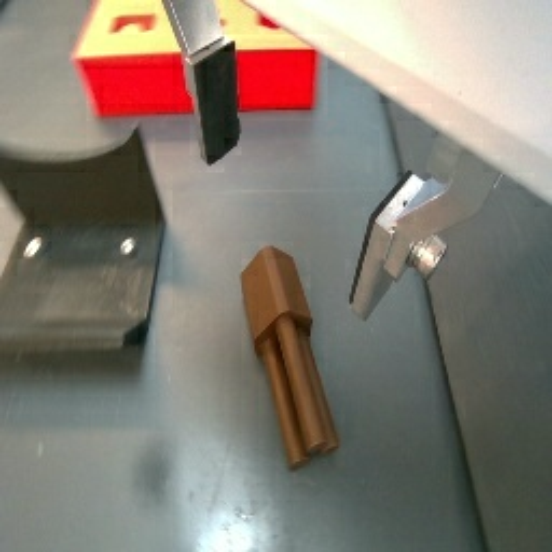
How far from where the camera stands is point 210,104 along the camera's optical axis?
0.460ft

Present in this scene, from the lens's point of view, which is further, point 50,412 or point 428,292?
point 428,292

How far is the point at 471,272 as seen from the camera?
22.4cm

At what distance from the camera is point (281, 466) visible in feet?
0.664

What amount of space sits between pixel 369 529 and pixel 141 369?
0.162 meters

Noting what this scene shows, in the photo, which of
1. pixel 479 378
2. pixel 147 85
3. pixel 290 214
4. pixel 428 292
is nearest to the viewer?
pixel 479 378

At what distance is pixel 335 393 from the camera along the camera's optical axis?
22.1 cm

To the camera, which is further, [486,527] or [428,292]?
[428,292]

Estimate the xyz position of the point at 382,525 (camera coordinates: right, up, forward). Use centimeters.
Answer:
(6.4, -10.5, 18.8)

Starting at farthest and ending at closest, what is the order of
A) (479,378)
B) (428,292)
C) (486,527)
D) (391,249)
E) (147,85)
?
(147,85) → (428,292) → (479,378) → (486,527) → (391,249)

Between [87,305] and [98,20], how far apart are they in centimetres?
23.6

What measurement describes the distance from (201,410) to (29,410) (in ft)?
0.374

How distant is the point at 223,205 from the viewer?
0.294 meters

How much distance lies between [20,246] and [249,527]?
239mm

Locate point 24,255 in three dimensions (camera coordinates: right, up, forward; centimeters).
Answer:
(-19.3, 1.2, 26.3)

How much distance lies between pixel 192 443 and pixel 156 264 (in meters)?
0.109

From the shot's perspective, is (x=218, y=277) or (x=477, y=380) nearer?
(x=477, y=380)

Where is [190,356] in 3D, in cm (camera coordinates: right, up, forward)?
(-5.5, -4.2, 23.4)

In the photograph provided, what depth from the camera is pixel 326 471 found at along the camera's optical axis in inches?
7.91

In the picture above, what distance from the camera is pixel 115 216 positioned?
0.274m

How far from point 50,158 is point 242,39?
0.186 m

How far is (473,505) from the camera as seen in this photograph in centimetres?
19.1

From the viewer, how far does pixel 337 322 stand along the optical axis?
244mm
